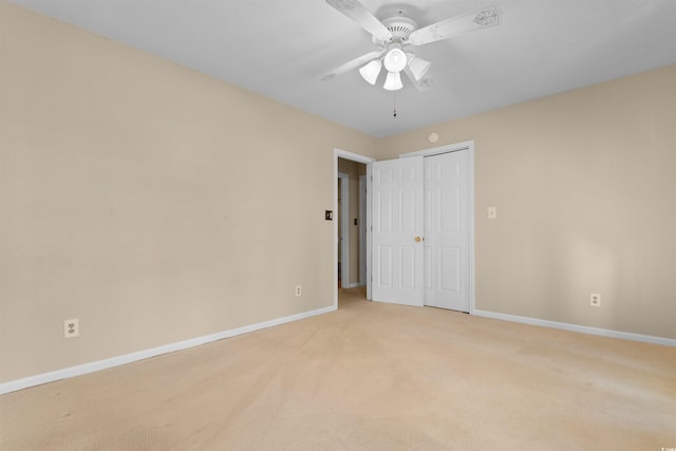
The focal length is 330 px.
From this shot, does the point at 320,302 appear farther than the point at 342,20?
Yes

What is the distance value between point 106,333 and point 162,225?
2.94 feet

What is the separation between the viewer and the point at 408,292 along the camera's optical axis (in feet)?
15.0

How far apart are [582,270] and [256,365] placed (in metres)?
3.25

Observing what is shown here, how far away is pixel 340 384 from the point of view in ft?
7.05

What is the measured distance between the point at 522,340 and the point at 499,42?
8.45 feet

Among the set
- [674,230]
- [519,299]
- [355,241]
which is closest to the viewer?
[674,230]

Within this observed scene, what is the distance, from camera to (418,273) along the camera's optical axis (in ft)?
14.8

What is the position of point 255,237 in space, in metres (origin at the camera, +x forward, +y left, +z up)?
(3.43, 0.87, -0.12)

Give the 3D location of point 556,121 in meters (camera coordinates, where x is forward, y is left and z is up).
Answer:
(3.49, -2.32, 1.10)

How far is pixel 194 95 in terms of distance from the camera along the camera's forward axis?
2998 millimetres

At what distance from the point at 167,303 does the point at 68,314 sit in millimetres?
650

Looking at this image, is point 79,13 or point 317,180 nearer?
point 79,13

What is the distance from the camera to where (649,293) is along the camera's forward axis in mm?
2963

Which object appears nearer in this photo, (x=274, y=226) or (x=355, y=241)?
(x=274, y=226)

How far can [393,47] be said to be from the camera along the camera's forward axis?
2354 mm

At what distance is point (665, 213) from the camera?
2.90 metres

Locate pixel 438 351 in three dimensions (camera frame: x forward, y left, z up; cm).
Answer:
(277, -85, -106)

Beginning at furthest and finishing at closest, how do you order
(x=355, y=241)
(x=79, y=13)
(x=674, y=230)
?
(x=355, y=241) → (x=674, y=230) → (x=79, y=13)

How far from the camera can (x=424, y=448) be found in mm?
1520

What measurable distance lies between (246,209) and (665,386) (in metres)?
3.52

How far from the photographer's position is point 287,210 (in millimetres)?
3775

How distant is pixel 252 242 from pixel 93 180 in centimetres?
144
